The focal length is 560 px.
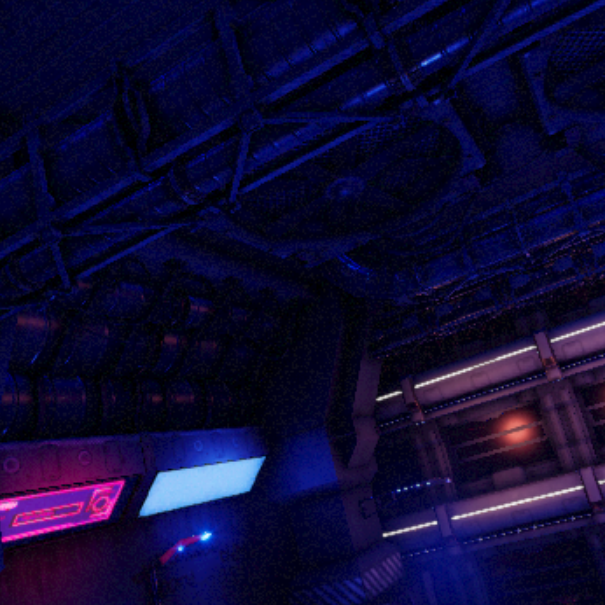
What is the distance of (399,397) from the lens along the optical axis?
19850 millimetres

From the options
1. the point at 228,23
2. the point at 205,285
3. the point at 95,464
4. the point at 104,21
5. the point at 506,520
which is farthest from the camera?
the point at 506,520

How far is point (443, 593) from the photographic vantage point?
19.1 metres

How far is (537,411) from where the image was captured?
18.3 meters

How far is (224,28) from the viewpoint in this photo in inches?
205

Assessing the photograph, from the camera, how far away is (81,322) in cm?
1329

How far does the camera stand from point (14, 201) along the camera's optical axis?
6.77m

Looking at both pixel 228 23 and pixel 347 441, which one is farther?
pixel 347 441

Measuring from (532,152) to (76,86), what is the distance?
31.9ft

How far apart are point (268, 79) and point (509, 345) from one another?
49.6 ft

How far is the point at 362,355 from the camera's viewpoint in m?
18.0

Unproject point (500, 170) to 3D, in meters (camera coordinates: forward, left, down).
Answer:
(11.65, -4.32, -2.83)

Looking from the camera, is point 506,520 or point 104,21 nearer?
point 104,21

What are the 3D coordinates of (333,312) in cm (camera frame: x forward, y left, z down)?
(1801, -111, 35)

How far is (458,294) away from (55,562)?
12.4 meters

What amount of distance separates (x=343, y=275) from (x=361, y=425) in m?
6.30

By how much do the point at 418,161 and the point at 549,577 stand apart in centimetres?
1487

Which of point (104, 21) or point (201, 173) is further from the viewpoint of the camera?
point (104, 21)

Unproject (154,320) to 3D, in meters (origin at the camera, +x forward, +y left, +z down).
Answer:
(14.24, 3.36, 0.49)

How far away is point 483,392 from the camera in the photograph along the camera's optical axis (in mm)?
18656

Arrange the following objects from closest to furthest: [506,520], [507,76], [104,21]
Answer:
[104,21] → [507,76] → [506,520]

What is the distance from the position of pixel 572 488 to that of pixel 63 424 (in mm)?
14310

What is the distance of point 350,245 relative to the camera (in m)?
13.1
